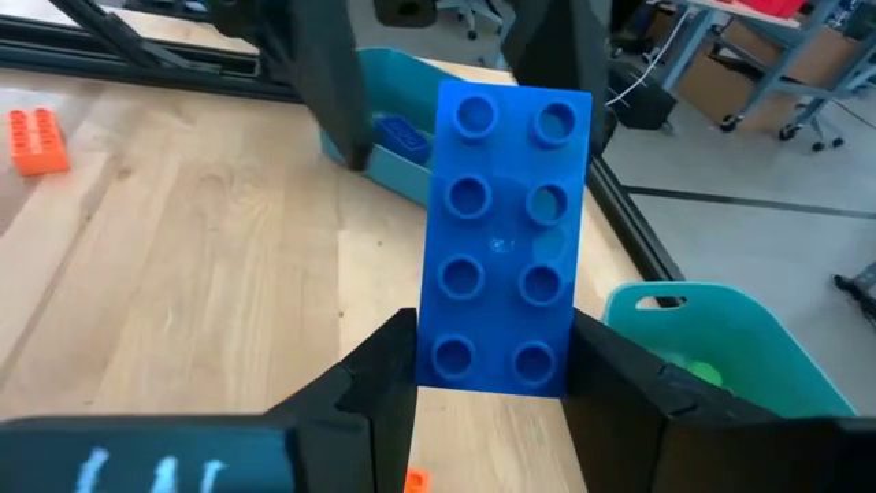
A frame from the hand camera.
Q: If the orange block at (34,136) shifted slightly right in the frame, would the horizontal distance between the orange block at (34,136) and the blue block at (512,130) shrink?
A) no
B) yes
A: B) yes
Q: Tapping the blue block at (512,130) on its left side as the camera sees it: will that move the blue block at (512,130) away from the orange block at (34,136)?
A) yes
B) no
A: A) yes
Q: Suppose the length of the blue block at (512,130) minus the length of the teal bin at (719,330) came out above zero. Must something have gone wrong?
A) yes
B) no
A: A) yes
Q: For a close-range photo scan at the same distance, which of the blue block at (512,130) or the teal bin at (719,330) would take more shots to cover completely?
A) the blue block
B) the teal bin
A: B) the teal bin
